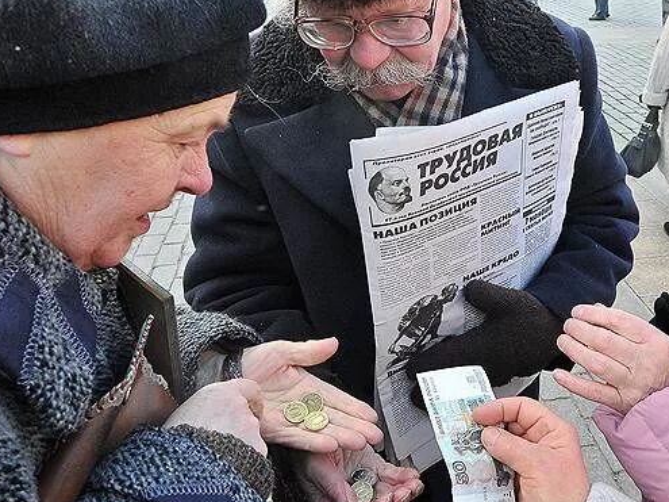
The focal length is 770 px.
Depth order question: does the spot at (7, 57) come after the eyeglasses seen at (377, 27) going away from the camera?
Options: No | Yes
No

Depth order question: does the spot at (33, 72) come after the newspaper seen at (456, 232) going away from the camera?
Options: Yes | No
No

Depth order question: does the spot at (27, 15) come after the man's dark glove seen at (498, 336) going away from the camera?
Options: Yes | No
No

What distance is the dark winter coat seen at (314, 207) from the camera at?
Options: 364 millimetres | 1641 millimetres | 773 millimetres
773 millimetres

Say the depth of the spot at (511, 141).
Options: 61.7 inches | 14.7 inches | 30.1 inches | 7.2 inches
30.1 inches

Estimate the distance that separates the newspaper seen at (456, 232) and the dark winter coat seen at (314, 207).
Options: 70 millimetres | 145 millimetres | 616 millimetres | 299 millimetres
145 millimetres

